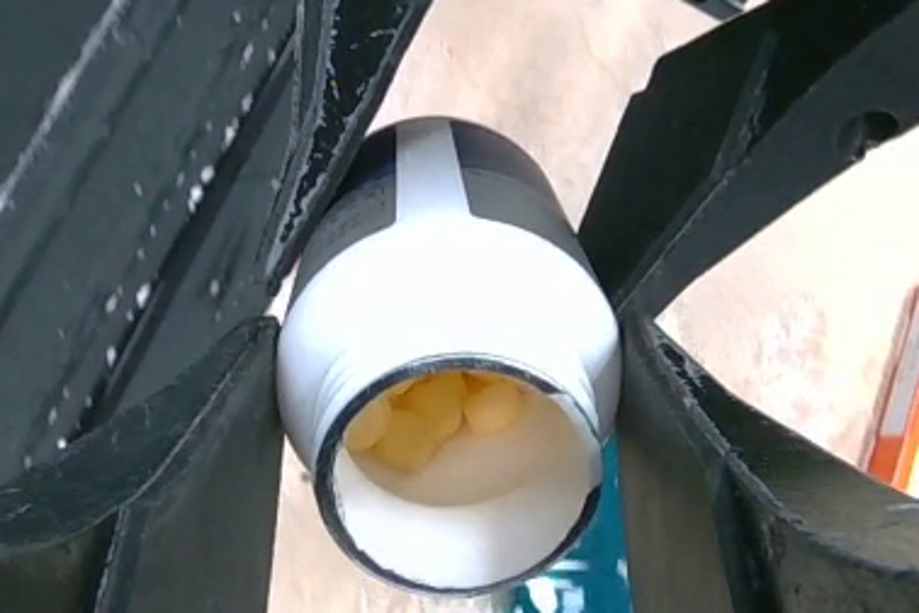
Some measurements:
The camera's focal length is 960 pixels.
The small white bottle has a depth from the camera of 11.8cm.
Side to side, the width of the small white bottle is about 4.5cm.
